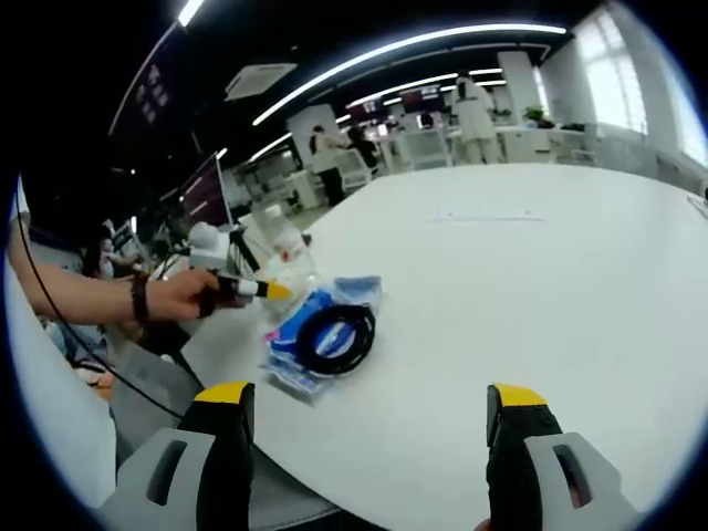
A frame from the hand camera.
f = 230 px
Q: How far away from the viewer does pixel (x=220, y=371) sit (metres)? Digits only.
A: 0.35
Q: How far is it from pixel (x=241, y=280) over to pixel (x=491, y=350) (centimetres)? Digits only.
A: 37
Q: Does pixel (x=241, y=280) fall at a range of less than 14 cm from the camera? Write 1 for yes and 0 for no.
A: 0
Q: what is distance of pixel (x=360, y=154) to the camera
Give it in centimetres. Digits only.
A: 273
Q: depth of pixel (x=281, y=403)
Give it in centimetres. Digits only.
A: 26
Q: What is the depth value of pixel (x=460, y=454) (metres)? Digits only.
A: 0.15
